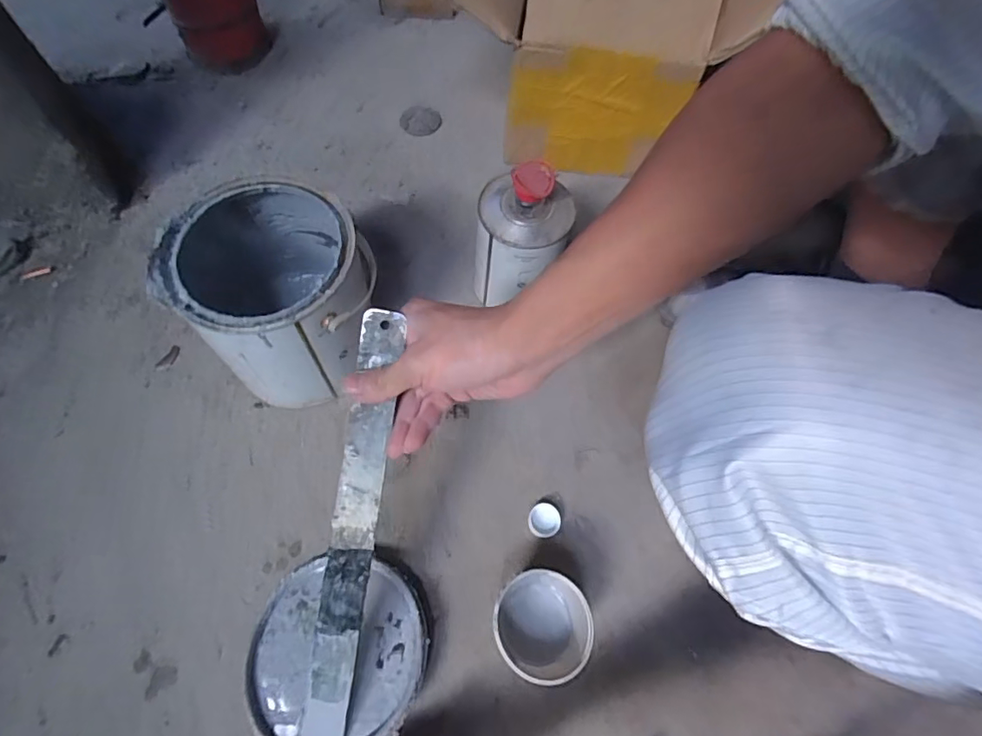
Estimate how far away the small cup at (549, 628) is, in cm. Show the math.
Opposite edges: (543, 568), (543, 687)
Physical size ≈ 10.3 cm
Apparent size = 687 − 568 = 119 px
Focal length ≈ 530 px
Depth = focal length × physical size / apparent size = 530 × 10.3 / 119 = 45.9 cm
